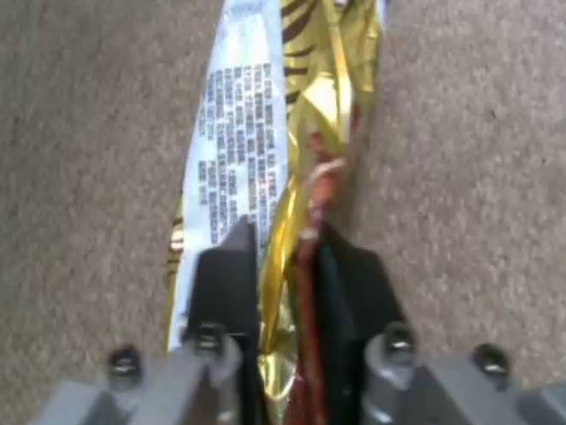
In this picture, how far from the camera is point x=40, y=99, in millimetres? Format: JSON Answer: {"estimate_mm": 173}
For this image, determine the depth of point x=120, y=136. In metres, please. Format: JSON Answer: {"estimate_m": 0.167}
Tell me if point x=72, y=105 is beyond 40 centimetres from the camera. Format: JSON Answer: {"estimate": false}
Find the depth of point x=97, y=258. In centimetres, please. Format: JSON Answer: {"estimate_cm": 14.9}
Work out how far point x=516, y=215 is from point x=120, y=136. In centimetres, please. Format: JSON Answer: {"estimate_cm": 15.2}
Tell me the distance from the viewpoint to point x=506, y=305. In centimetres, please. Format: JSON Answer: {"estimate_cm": 14.5}
